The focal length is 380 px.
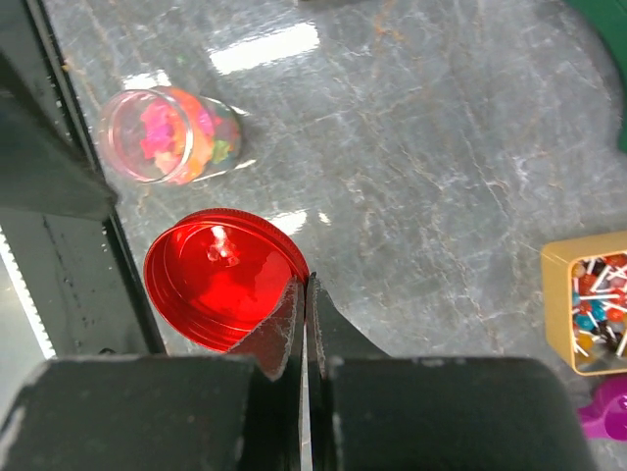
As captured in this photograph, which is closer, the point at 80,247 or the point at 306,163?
the point at 306,163

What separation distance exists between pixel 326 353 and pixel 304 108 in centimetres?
31.4

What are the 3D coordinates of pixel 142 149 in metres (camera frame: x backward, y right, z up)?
(-0.276, -0.123, 0.063)

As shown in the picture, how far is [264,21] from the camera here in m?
0.344

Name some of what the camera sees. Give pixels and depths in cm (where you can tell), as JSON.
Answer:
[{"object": "round red plastic lid", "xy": [219, 280], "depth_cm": 15.3}, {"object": "small clear plastic jar", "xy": [171, 131]}, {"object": "grey marbled bench", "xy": [441, 147], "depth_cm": 35.7}]

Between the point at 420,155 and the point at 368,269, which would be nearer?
the point at 420,155

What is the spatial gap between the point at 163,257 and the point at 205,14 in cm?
29.3

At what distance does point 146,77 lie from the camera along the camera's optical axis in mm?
364

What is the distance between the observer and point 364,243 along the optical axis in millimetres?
385

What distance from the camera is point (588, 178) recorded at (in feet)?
1.155

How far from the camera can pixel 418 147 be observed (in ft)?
1.177

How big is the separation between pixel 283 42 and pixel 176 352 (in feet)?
1.133

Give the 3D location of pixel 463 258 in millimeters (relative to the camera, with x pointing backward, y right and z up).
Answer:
(-380, 151, -22)

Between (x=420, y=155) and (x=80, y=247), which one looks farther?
(x=80, y=247)

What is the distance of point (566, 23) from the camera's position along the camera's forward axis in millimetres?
324

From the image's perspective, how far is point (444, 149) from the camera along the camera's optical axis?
35.7 centimetres

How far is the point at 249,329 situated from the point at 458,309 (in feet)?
0.966

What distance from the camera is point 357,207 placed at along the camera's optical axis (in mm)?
377
